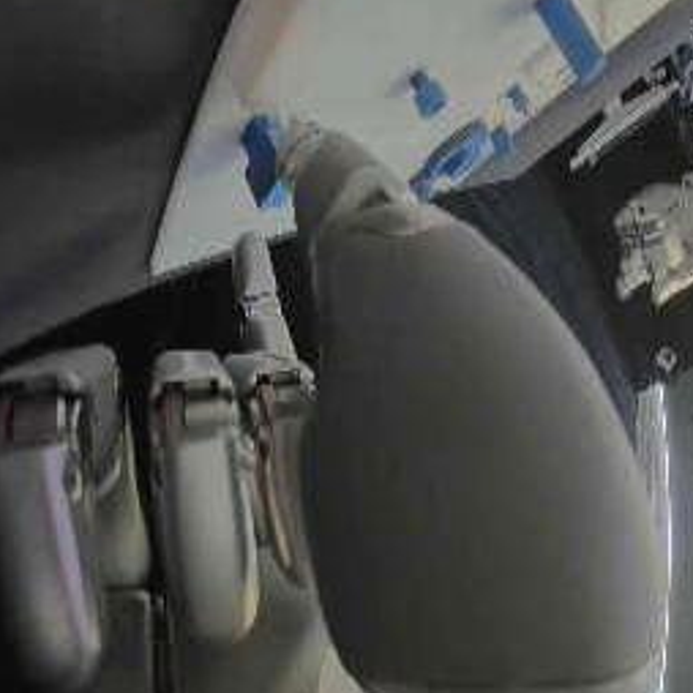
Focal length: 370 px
Does point (x=298, y=77) lie beyond 8 cm of the camera? Return a boolean. true
Camera-to-point (x=126, y=102) range? Use a full sentence. The camera is separated from point (x=126, y=102) by 9.3 cm.
Pick the nearer of point (x=162, y=42) and point (x=143, y=244). Use a full sentence. Of point (x=162, y=42) and point (x=143, y=244), the camera is closer to point (x=162, y=42).
checking depth order, point (x=39, y=140) or point (x=28, y=246) nearer the camera? Use a full sentence. Comparing point (x=39, y=140) with point (x=28, y=246), the nearer to the camera is point (x=39, y=140).
What is the Euclidean distance between point (x=143, y=244) and point (x=298, y=77)? Use a full sentence. The direct distance between point (x=143, y=244) and point (x=298, y=77) works out to 11.1 cm.
Point (x=99, y=50) closer than 4 cm to the lens? Return a boolean. false
distance from point (x=99, y=50) to point (x=162, y=42)? Use a full sentence. The distance of point (x=99, y=50) from point (x=162, y=42) is about 1.8 cm.
